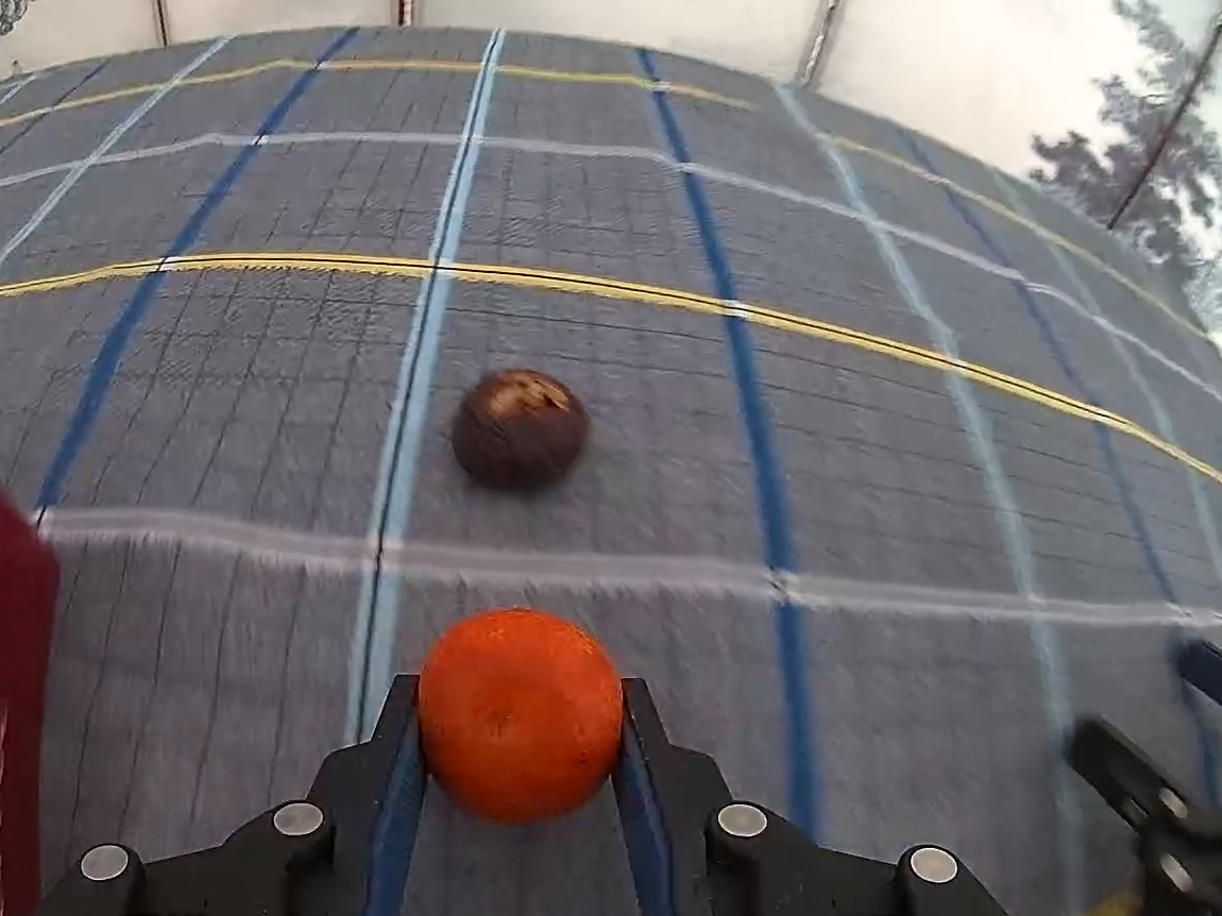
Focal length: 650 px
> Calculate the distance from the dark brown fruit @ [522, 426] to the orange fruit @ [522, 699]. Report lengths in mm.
That's roughly 77 mm.
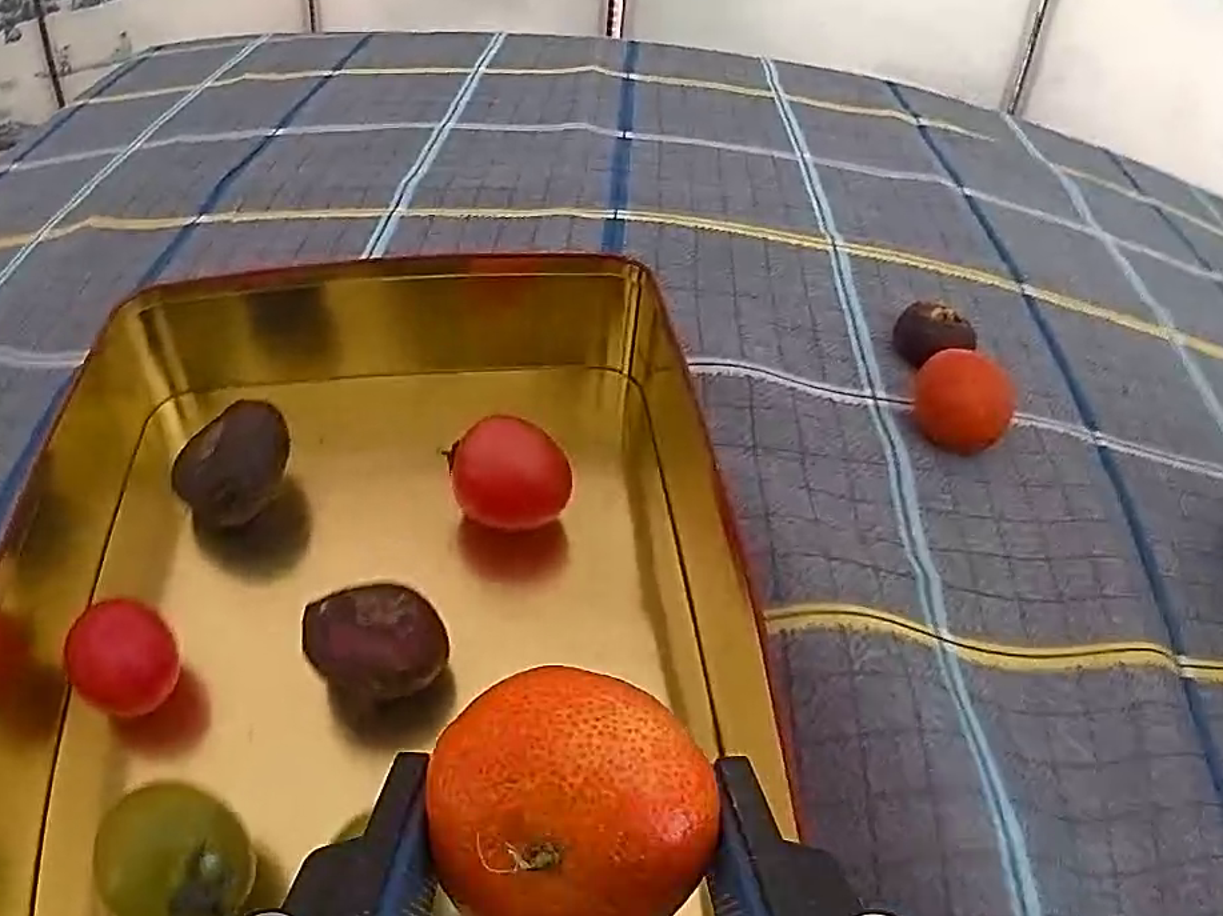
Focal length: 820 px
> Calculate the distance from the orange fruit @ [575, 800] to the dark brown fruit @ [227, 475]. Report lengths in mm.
That's roughly 168 mm.
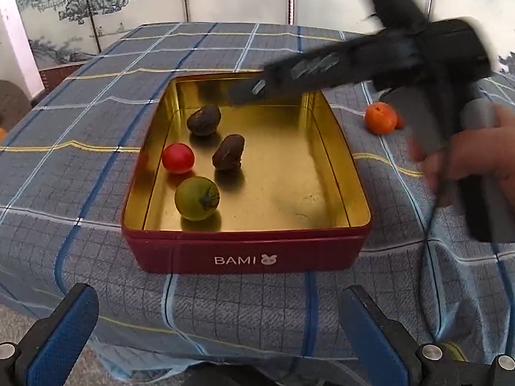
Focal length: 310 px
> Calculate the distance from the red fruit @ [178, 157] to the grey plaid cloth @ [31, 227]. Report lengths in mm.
That's roughly 166 mm.
